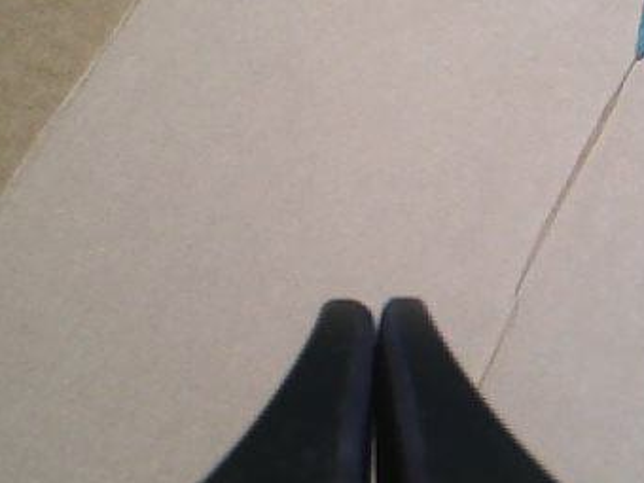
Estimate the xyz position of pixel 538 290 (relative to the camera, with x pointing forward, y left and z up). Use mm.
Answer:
(345, -79, -18)

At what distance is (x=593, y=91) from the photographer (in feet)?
1.172

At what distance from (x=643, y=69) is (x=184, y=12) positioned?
0.184m

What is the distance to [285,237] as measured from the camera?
1.158 feet

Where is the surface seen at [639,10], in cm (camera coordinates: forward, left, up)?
(36.2, -12.7, 9.2)

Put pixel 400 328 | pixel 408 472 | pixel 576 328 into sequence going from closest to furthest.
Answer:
pixel 408 472 → pixel 400 328 → pixel 576 328

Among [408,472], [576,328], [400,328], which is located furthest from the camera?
[576,328]

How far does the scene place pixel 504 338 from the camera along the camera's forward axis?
0.342 m

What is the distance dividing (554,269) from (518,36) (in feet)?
0.307

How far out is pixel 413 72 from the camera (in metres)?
0.364

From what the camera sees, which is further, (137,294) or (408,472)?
(137,294)

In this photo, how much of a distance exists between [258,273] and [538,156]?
115 millimetres

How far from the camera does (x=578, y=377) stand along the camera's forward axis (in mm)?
338

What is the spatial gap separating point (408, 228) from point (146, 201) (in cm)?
9.9

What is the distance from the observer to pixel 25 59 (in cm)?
37.2

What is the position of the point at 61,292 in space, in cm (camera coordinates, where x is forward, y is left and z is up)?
(35.4, 9.5, -1.8)

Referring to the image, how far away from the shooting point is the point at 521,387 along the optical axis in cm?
33.9

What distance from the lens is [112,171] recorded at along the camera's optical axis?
0.361 metres

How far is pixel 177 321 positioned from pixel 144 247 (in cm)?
3.0

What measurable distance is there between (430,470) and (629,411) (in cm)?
27.4

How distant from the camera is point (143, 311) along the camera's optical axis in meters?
0.351
